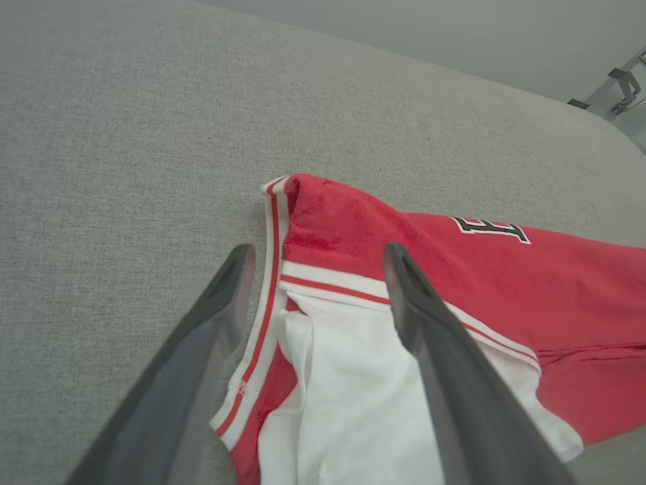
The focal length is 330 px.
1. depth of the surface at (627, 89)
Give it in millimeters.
1817 millimeters
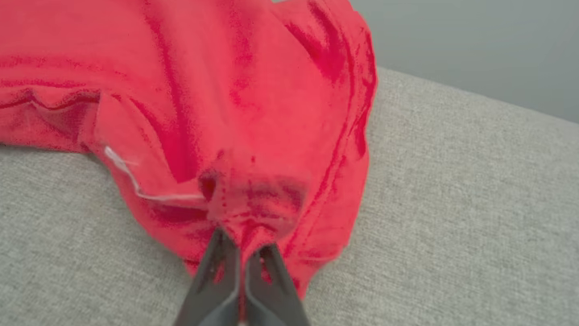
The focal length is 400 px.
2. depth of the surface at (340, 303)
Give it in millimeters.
147 millimeters
